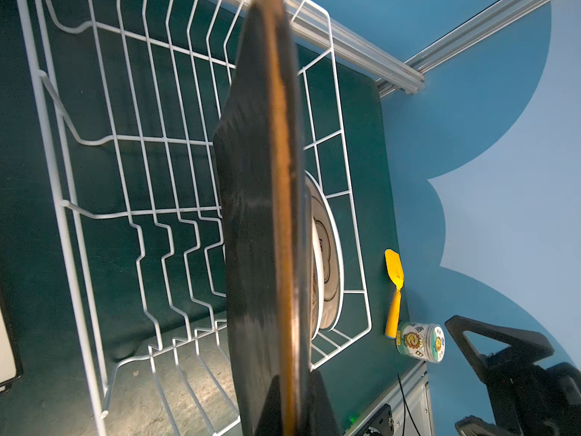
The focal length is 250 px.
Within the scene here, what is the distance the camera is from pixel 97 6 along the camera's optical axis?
0.961 feet

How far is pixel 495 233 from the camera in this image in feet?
1.834

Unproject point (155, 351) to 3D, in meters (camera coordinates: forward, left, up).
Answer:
(0.283, 0.159, -0.147)

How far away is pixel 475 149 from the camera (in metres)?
0.580

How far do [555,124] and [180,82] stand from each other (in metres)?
0.659

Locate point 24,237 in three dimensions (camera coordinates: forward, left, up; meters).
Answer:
(0.235, 0.248, -0.017)

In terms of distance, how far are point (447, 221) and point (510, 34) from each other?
1.202ft

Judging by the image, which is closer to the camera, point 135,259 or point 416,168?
point 135,259

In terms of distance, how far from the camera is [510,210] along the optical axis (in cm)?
54.0

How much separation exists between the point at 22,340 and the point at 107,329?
63mm

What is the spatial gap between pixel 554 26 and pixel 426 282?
53.7cm

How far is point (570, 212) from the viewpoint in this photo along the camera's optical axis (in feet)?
1.551

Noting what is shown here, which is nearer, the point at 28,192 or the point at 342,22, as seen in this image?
the point at 28,192

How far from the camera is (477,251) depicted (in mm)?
587

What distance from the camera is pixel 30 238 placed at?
0.237m

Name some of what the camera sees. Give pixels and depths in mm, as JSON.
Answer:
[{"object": "printed jar", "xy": [421, 339], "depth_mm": 566}, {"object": "yellow spatula", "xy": [393, 311], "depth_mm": 581}]

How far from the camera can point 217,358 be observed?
0.323 m
